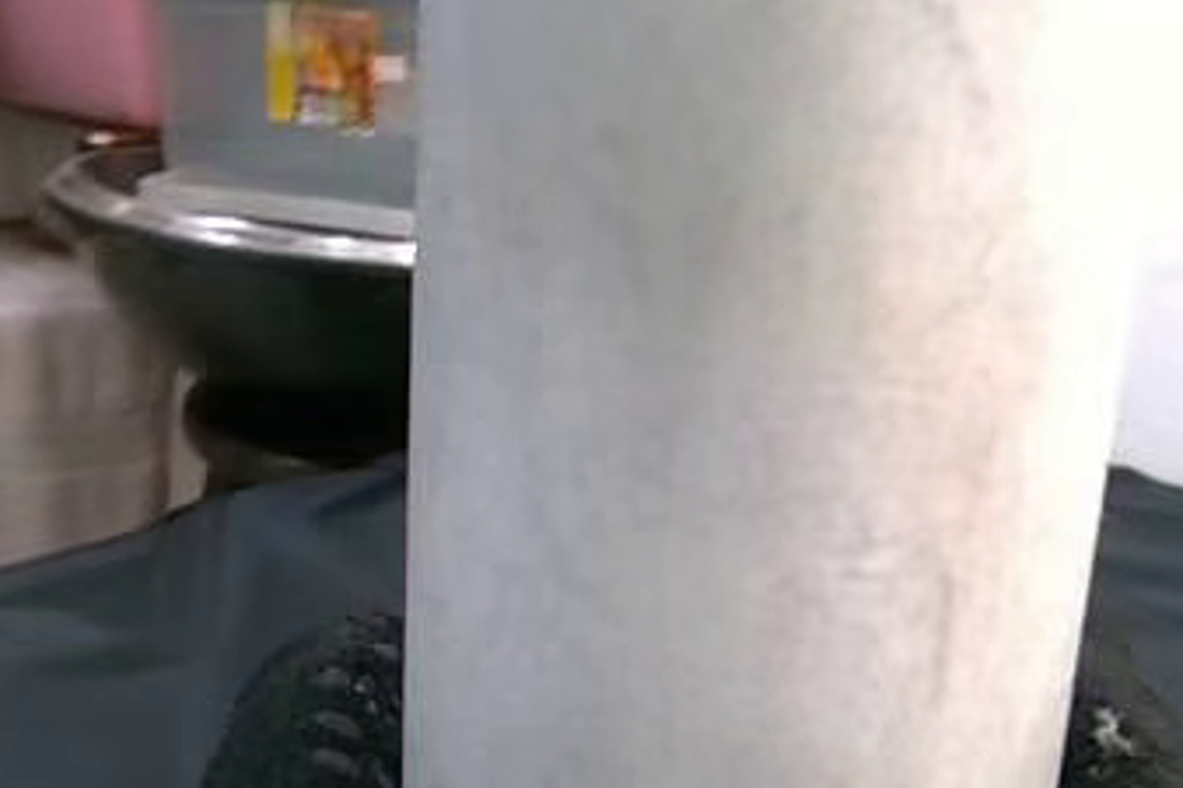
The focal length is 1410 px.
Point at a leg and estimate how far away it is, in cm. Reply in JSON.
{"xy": [736, 551], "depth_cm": 5.7}
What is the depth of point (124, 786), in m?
0.355
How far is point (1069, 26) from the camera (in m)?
0.055
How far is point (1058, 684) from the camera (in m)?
0.065
